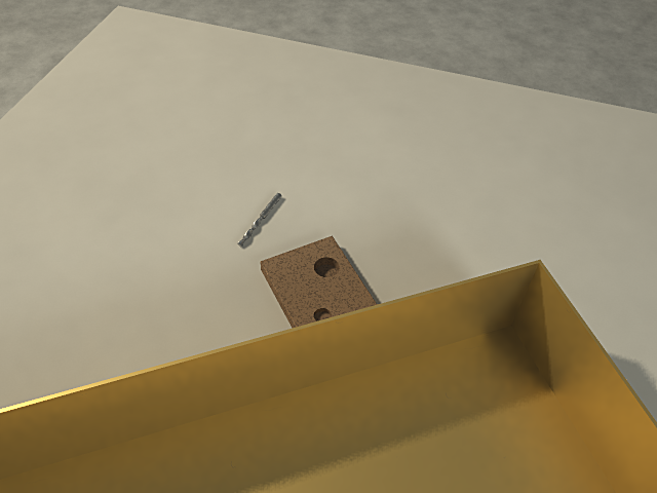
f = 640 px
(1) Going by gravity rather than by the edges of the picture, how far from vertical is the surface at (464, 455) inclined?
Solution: 90°.
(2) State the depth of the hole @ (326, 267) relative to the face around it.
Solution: 0.008 meters.
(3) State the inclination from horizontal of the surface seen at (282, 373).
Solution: 90°.
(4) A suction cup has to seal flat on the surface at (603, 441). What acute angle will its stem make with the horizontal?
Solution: 0°.
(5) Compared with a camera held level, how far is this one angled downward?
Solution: 50°.
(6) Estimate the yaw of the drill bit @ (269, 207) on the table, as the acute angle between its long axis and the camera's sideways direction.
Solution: 63°.
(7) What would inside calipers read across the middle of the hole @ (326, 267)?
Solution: 0.017 meters.
